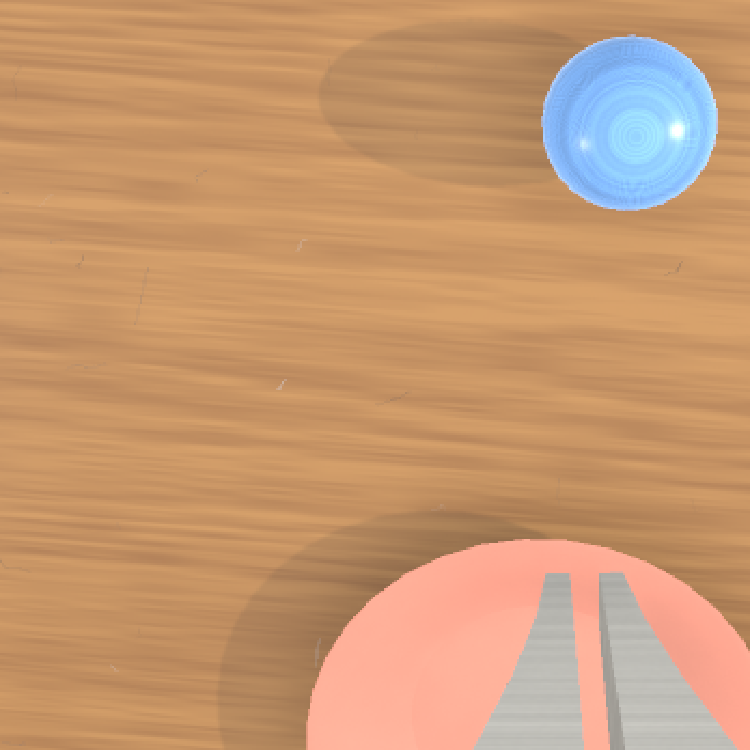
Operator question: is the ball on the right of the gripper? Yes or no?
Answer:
Yes.
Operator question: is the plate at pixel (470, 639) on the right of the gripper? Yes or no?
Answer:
No.
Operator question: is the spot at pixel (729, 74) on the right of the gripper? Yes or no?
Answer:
Yes.
